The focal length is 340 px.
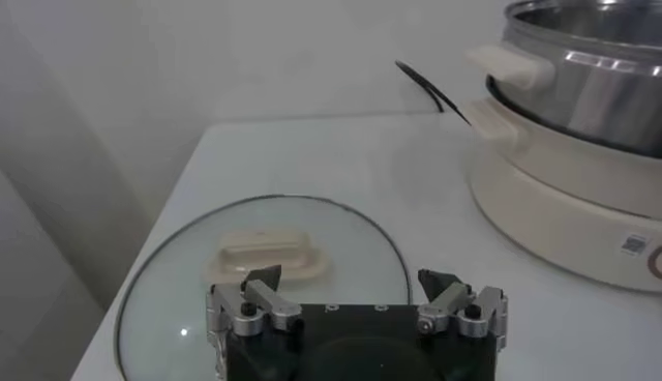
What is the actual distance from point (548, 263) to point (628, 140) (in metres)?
0.156

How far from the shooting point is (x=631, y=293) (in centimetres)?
33.9

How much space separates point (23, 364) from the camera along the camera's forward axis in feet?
1.849

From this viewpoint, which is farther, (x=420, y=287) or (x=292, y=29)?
(x=292, y=29)

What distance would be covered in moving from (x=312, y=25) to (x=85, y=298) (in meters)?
0.719

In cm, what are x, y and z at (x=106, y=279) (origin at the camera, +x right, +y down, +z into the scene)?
(-58.1, 22.2, 86.4)

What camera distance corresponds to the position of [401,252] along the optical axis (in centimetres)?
39.0

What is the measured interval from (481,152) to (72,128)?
0.701 m

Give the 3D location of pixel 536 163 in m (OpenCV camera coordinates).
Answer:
(0.200, -0.028, 0.333)

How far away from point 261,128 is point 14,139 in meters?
0.457

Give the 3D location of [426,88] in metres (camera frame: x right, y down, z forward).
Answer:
(0.175, -0.192, 0.633)

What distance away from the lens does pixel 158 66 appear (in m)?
0.575

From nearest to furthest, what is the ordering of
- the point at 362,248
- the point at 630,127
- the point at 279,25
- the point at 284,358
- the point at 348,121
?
the point at 284,358
the point at 630,127
the point at 362,248
the point at 279,25
the point at 348,121

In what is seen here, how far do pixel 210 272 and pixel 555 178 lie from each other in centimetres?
34.0

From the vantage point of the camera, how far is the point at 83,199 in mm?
717

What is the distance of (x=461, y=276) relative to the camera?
14.20 inches

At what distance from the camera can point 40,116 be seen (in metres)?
0.604

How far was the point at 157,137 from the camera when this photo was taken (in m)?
0.650

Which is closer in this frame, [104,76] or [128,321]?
[128,321]

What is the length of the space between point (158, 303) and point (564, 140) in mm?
406

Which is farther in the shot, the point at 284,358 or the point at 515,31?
the point at 515,31

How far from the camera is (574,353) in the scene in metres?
0.293

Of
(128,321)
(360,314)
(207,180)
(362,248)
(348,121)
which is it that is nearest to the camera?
(360,314)
